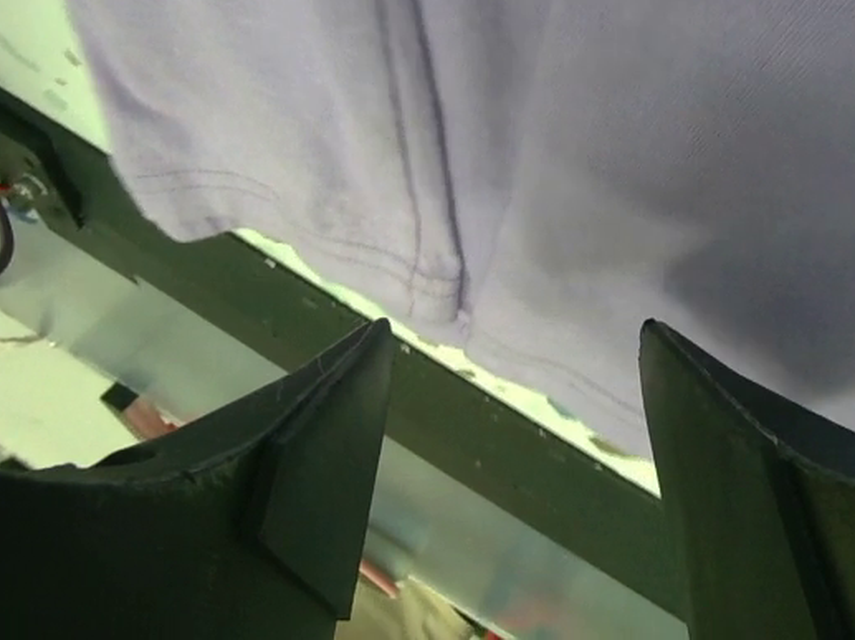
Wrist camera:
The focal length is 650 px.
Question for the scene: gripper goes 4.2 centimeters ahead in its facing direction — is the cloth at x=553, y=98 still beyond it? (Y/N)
N
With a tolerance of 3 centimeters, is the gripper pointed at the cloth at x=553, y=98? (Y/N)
N
